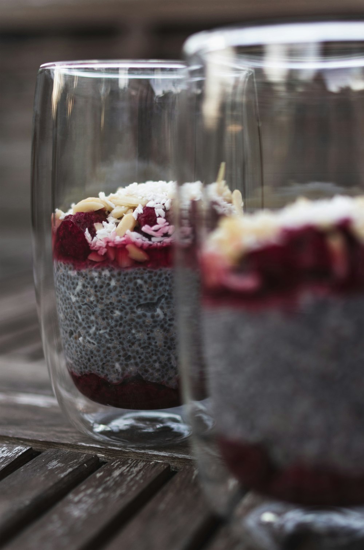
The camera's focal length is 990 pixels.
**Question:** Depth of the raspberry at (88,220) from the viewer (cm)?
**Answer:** The depth is 35.9 centimeters.

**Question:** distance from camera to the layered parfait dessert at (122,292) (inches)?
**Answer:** That's 14.1 inches.

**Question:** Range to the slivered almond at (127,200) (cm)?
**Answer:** The camera is 36.0 centimeters from the slivered almond at (127,200).

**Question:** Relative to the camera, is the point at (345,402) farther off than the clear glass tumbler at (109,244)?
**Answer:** No

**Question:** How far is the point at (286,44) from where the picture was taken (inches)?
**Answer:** I'd estimate 11.8 inches.

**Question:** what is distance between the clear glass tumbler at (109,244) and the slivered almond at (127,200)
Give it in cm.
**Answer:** Just about 1.8 centimeters.

